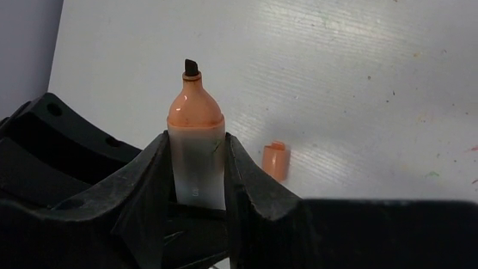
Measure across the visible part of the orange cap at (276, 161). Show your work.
Physical span ≈ 3.0 cm
Edge pixels: (262, 161), (289, 161)
Span in pixels = 289 - 262 = 27 px
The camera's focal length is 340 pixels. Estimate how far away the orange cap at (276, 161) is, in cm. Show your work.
Depth = focal length × physical span / span in pixels = 340 × 3.0 / 27 = 37.8 cm
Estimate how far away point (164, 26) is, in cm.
46.0
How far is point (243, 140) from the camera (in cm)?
40.1
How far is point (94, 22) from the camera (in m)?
0.534
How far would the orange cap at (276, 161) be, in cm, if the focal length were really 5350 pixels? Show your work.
Depth = focal length × physical span / span in pixels = 5350 × 3.0 / 27 = 594.4 cm
